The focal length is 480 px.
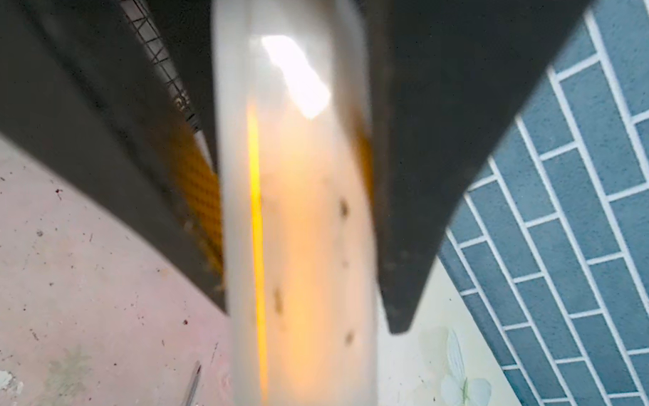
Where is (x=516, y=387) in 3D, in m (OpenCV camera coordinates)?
(0.270, 0.244, 0.654)

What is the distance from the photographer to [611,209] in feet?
1.631

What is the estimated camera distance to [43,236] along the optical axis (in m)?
0.258

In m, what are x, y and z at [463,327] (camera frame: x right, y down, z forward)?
(0.165, 0.141, 0.561)

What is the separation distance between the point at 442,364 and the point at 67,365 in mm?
381

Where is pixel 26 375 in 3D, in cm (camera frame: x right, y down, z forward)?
(-14.9, 8.1, 22.8)

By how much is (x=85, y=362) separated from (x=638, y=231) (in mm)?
512

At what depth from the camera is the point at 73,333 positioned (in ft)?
0.822

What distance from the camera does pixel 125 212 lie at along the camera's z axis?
59mm

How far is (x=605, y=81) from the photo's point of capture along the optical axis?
453 mm

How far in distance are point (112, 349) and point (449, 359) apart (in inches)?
14.80

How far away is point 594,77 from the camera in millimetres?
456

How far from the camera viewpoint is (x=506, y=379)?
0.605 m

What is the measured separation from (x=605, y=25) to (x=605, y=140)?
0.097 metres

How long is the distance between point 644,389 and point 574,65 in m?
0.379

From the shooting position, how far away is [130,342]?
27.1 cm

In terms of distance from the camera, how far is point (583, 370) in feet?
1.947

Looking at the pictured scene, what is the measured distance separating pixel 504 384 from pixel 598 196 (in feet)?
0.809
